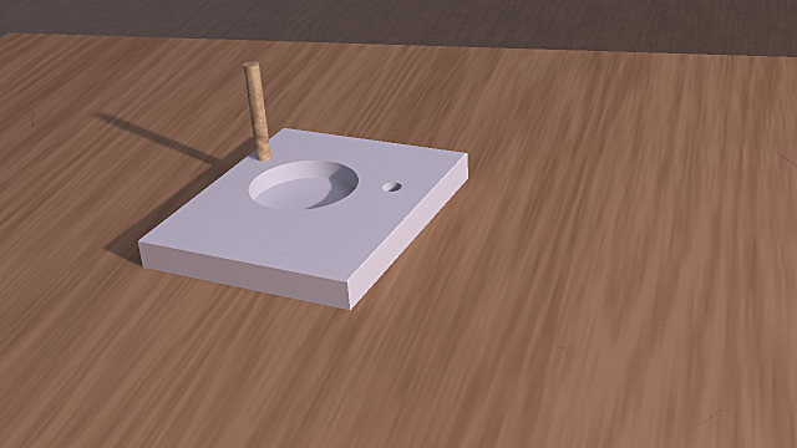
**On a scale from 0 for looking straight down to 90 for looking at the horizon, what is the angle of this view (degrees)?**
around 61 deg

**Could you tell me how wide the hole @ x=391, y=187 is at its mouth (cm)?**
around 0.9 centimetres

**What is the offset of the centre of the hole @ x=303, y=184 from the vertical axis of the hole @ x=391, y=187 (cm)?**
around 3.9 centimetres

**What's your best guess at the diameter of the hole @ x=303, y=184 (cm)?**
around 4.8 centimetres

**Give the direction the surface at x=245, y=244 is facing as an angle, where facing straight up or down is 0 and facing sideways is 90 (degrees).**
around 0 deg

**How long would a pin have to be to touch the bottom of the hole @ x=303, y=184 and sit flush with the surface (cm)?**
around 0.9 centimetres

